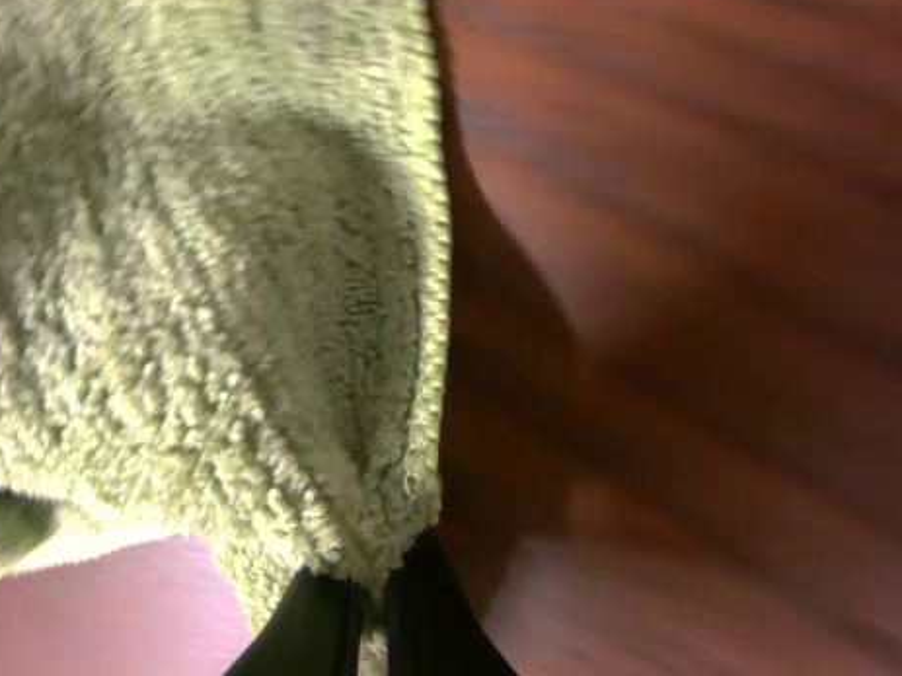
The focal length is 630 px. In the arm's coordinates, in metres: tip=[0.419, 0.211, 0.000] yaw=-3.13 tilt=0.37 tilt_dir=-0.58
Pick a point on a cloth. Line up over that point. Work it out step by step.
Cloth: pixel (100, 225)
Going straight down, the gripper lands at: (389, 519)
Error right in the image: about -0.046 m
Error up in the image: about 0.048 m
Image right, in the arm's axes = (cos(yaw), sin(yaw)) = (cos(-3.13), sin(-3.13)) = (-1.000, -0.012)
Image up, in the arm's axes = (-sin(yaw), cos(yaw)) = (0.012, -1.000)
Move = error right * image right + error up * image up = -0.046 * (-1.000, -0.012) + 0.048 * (0.012, -1.000) = (0.047, -0.047) m
Target = tip + move = (0.419, 0.211) + (0.047, -0.047) = (0.466, 0.164) m
Length of the move = sqrt(0.047^2 + (-0.047)^2) = 0.066 m
Already lined up (within 0.02 m)? 0.066 >= 0.02, so no
